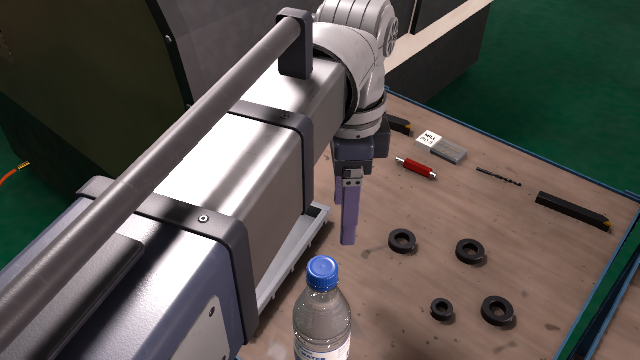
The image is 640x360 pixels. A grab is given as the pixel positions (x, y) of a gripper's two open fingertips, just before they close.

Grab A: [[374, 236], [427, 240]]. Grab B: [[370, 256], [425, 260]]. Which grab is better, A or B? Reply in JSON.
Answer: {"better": "A", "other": "misses"}

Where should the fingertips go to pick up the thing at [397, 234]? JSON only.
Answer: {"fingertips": [[381, 239], [421, 246]]}

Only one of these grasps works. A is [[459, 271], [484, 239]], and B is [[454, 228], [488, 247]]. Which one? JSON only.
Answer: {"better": "A", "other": "slips"}

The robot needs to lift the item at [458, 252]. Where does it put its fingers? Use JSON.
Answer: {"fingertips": [[448, 247], [490, 260]]}

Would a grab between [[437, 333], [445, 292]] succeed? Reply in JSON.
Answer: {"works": true}

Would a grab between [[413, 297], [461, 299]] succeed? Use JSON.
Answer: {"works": false, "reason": "slips"}

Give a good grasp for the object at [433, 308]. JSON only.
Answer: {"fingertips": [[422, 306], [459, 318]]}

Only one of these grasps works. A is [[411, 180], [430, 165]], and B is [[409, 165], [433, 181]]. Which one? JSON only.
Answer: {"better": "A", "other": "finger_hits_object"}

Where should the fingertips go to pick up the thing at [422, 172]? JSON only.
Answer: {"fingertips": [[406, 179], [423, 160]]}

